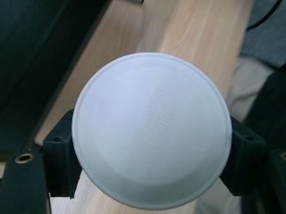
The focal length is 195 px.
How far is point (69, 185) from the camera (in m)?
0.08
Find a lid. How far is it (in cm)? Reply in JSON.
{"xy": [150, 129], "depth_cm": 8.1}
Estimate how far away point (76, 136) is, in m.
0.08
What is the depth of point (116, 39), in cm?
52.4
